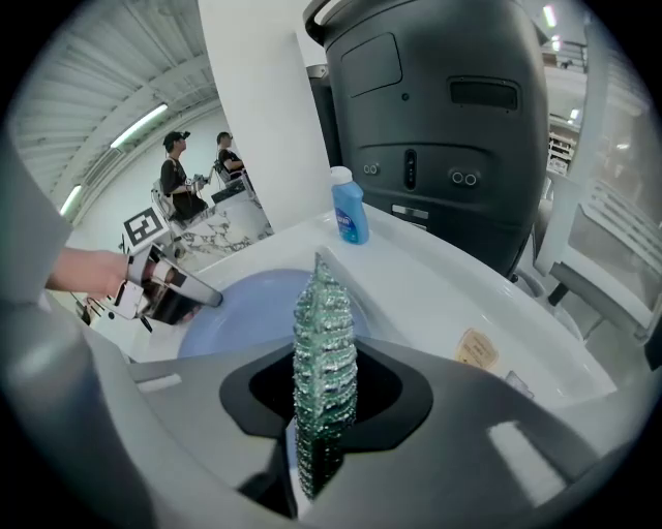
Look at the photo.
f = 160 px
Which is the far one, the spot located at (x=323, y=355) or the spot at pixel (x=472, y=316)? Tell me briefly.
The spot at pixel (x=472, y=316), by depth.
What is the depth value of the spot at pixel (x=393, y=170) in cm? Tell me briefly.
Somewhere near 33.2 cm.
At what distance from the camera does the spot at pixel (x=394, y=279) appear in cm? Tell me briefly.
17.8 cm or so.
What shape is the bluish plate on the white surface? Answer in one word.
Round
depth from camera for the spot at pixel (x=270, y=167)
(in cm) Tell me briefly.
37.7 cm or so.
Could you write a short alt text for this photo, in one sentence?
A fisheye view from a gripper over a white surface with a plate and a blue bottle, while two people sit in the background.
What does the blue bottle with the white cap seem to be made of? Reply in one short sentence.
It seems to be made of plastic.
